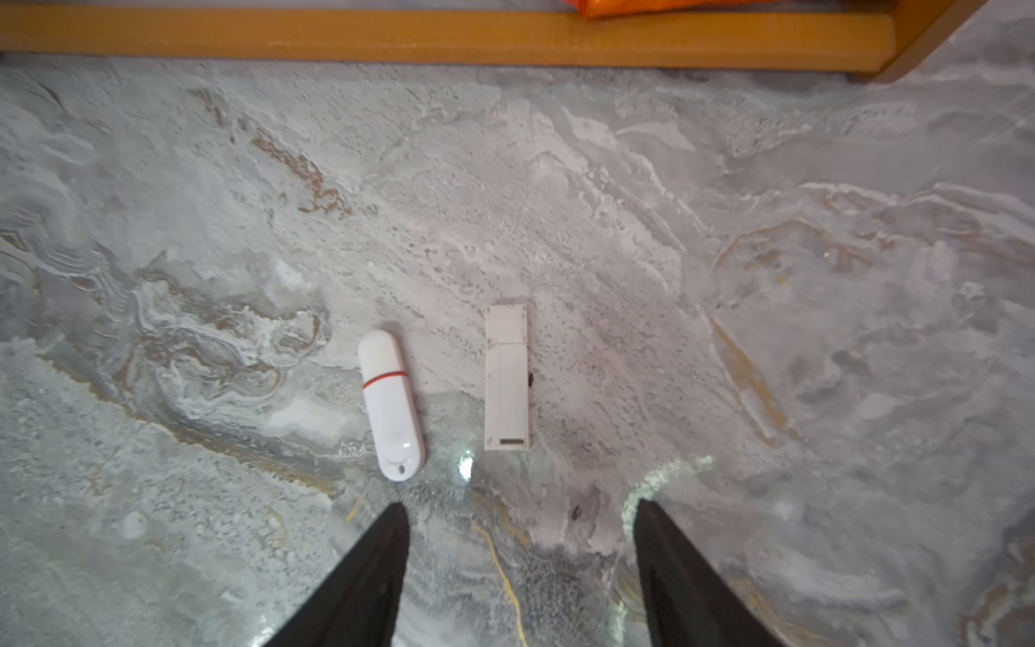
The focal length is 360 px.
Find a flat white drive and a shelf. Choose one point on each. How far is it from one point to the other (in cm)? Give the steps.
Flat white drive: pixel (505, 376), depth ~ 14.9 cm
Shelf: pixel (448, 36), depth ~ 16.8 cm
Offset in the image plane ~ 14.6 cm
Depth offset = 16.8 - 14.9 = 1.9 cm
Distance = sqrt(offset in the image plane**2 + depth offset**2) = sqrt(14.6**2 + 1.9**2) = 14.7 cm
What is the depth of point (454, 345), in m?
0.16
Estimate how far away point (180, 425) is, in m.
0.16
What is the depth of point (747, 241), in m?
0.16
